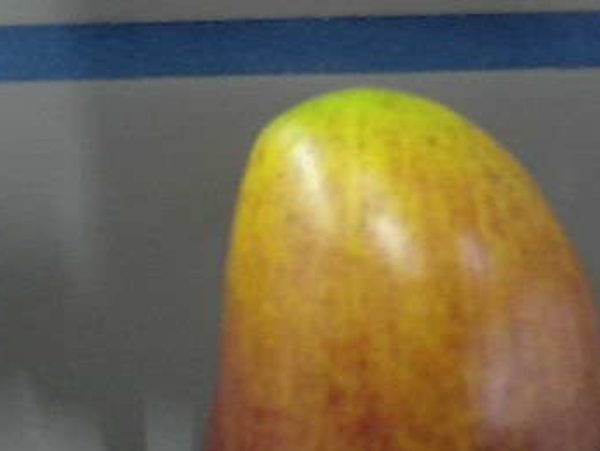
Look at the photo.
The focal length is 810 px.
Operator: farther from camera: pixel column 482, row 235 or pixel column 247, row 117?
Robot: The farther one is pixel column 247, row 117.
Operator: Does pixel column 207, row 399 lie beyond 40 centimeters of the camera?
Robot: No.
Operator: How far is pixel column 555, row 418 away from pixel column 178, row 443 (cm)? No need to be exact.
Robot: About 8 centimeters.
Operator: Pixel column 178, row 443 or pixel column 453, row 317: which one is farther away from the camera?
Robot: That would be pixel column 178, row 443.
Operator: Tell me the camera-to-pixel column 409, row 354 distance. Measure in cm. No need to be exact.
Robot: I'd say 11 centimeters.
